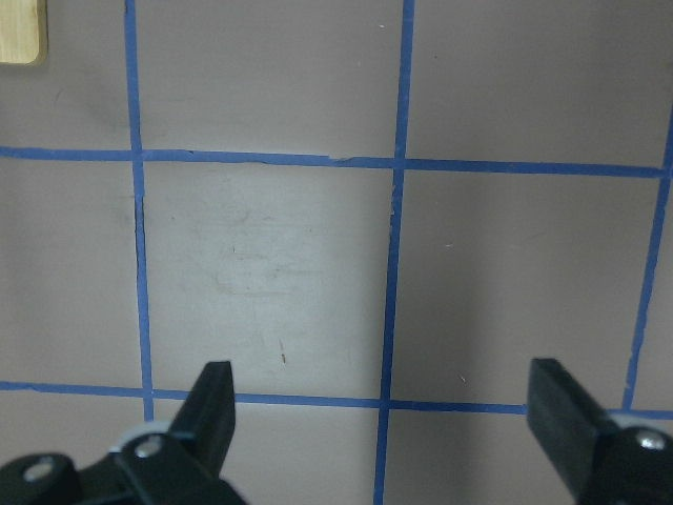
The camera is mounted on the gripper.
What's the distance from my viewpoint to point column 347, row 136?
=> 17.3 inches.
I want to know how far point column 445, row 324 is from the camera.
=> 18.7 inches.
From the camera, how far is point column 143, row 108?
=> 17.3 inches.
